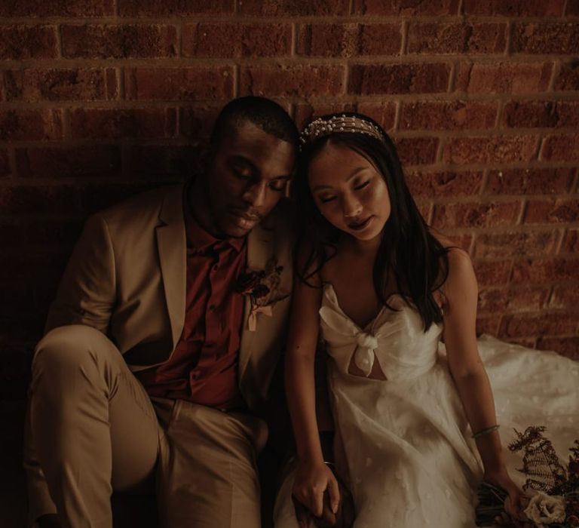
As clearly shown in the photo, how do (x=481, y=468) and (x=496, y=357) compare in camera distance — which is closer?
(x=481, y=468)

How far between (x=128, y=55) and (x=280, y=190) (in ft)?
1.87

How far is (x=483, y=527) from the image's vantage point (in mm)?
1569

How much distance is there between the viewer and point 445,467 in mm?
1679

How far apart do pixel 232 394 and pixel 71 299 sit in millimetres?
559

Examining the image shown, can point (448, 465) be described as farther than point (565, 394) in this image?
No

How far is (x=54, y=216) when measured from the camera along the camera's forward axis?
76.8 inches

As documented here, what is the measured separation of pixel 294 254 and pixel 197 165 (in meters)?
0.41

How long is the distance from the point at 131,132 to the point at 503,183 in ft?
3.99

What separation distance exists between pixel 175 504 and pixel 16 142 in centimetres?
111

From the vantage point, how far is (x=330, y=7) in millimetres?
1806

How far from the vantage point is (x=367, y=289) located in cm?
185

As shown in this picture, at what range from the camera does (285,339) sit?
1966 millimetres

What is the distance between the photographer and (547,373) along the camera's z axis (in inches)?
82.8

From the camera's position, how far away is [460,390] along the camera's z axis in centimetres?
184

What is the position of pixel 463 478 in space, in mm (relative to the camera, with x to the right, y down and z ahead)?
(462, 570, 1689)

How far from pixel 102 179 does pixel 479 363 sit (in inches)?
48.7

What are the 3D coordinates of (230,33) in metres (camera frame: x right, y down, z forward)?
(-0.17, -0.65, 1.79)

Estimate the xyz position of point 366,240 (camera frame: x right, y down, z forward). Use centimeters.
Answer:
(22, -7, 186)

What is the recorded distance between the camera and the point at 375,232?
67.3 inches
